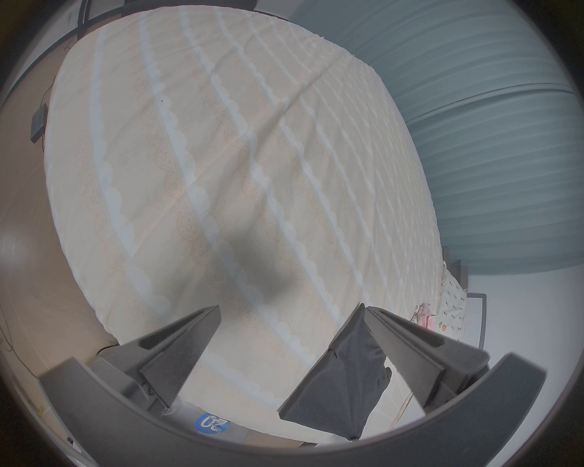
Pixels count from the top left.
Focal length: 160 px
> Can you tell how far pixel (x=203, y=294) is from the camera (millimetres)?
127 millimetres from the camera.
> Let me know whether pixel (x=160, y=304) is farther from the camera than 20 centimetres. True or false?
false
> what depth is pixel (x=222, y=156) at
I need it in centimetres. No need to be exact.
Maybe 15 centimetres.
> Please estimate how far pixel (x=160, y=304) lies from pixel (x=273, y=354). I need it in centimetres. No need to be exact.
roughly 13 centimetres
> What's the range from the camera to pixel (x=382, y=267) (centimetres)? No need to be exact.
Pixel (x=382, y=267) sits about 32 centimetres away.
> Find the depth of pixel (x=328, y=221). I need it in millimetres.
Pixel (x=328, y=221) sits about 229 millimetres away.
